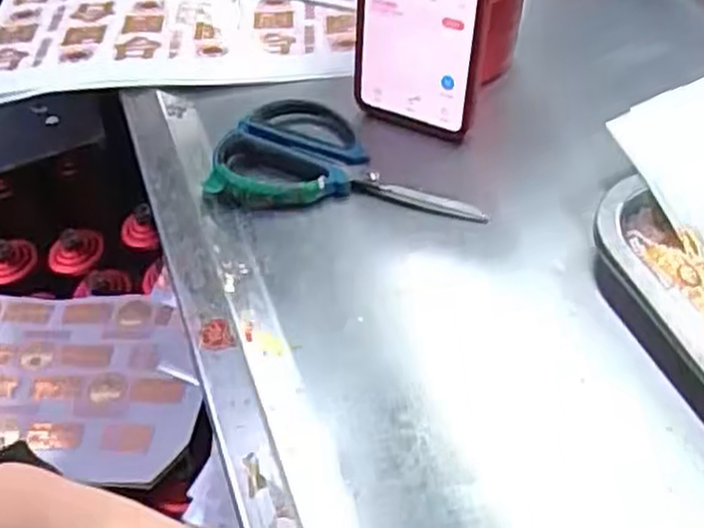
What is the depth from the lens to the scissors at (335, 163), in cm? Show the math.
Edges: (204, 194), (483, 212)
Real size parallel to the image plane ≈ 16.7 cm
Apparent size = √((483 - 204)² + (212 - 194)²) = 280 px
Focal length ≈ 790 px
Distance from the camera = focal length · real size / apparent size = 790 · 16.7 / 280 = 47.1 cm
